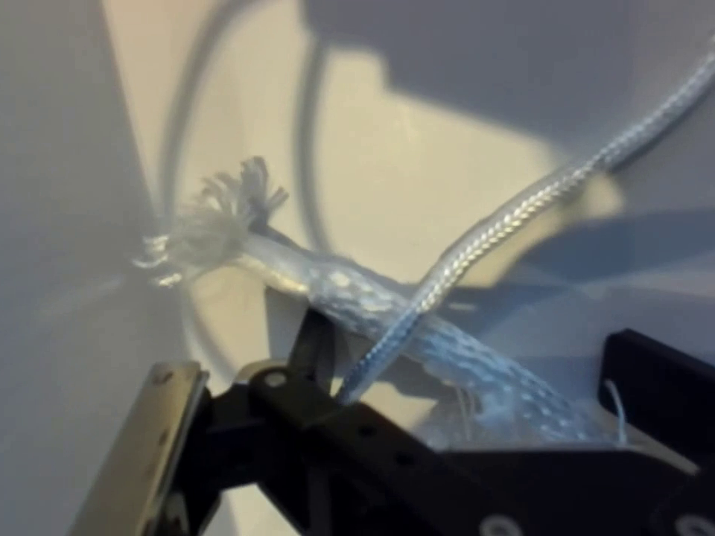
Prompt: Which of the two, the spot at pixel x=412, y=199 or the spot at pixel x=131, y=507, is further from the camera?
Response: The spot at pixel x=412, y=199.

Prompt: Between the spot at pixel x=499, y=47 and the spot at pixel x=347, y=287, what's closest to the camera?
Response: The spot at pixel x=499, y=47.

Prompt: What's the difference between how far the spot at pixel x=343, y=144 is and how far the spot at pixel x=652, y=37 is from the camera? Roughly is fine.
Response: 3 cm.

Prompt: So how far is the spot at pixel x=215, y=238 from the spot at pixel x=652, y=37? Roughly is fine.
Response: 13 cm.

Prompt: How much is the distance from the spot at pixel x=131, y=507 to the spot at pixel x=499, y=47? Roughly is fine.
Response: 12 cm.

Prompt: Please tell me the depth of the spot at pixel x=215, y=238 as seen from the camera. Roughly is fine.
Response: 17 cm.

